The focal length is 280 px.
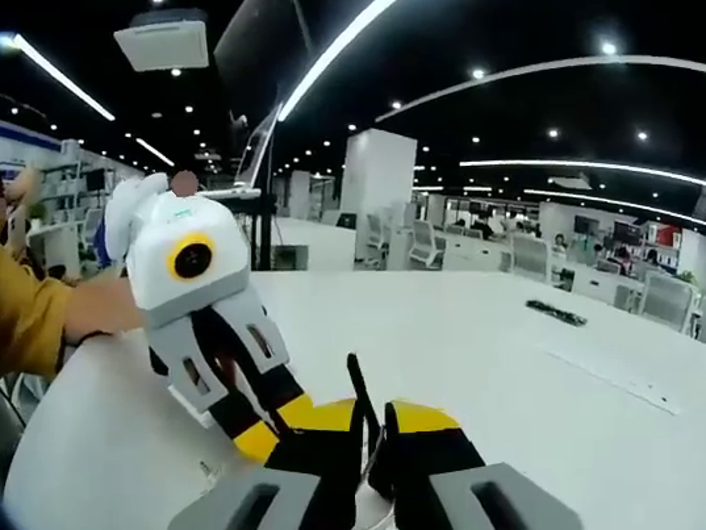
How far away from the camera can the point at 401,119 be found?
429.7cm

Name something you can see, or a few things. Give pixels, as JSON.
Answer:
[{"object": "strap", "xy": [354, 387]}]

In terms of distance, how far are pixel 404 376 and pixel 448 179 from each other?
545.9cm

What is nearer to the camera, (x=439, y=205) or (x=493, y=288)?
(x=493, y=288)

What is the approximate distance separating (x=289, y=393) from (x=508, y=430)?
17.3 centimetres

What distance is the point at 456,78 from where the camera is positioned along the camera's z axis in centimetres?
267.5

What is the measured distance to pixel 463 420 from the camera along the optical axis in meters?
0.188

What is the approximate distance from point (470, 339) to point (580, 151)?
5.049 metres

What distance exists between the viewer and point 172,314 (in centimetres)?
14.2

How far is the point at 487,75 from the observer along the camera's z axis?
230.5 cm

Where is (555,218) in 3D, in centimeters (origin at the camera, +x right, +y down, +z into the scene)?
(387.5, -96.3, 429.1)

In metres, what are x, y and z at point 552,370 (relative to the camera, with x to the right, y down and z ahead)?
(0.245, 0.127, 0.259)

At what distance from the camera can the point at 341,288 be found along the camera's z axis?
1.841 feet

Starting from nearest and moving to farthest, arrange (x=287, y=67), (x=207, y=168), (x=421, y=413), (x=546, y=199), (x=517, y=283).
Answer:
(x=421, y=413) < (x=287, y=67) < (x=517, y=283) < (x=546, y=199) < (x=207, y=168)

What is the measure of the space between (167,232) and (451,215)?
514.0 cm

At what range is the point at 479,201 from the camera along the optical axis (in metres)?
4.699

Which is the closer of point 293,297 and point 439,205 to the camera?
point 293,297

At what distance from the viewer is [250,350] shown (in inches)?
6.31
